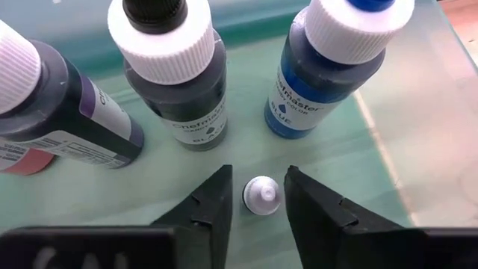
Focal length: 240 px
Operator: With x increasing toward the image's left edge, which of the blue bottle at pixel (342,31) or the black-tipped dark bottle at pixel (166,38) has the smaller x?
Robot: the blue bottle
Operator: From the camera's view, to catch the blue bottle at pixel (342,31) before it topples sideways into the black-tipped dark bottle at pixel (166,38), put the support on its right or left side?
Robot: left
